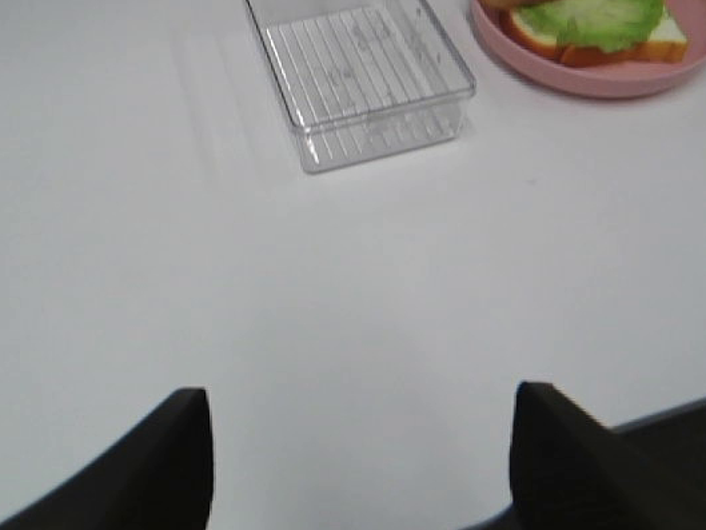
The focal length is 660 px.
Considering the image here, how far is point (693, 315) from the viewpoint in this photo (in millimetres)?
406

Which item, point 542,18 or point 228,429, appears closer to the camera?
point 228,429

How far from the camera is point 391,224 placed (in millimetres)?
448

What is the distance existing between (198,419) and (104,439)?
11.32 inches

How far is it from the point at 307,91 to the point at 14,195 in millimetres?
227

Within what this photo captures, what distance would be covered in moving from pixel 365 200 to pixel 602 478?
38.3 centimetres

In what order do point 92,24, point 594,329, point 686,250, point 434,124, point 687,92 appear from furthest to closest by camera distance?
point 92,24 > point 687,92 > point 434,124 > point 686,250 > point 594,329

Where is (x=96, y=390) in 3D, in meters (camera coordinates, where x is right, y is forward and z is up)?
(-0.147, 0.382, -0.072)

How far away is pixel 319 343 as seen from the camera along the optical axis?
39.7 centimetres

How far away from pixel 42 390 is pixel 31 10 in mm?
371

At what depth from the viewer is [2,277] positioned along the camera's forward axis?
0.426m

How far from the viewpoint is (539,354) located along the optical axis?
15.42 inches

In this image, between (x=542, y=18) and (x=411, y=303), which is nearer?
(x=411, y=303)

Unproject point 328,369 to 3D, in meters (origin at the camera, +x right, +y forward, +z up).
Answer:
(-0.014, 0.388, -0.061)

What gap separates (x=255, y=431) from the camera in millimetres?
367

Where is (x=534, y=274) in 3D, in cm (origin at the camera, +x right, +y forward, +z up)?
(11.7, 42.4, -0.6)

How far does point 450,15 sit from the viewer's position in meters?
0.577

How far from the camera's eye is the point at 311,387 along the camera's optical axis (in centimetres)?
38.1

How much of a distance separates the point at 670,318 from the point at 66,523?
15.74 inches

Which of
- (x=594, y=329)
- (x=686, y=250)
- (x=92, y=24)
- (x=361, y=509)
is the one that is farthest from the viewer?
(x=92, y=24)

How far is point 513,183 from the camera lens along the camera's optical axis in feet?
1.534

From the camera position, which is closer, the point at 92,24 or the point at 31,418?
the point at 31,418

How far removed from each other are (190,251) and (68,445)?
5.42 inches
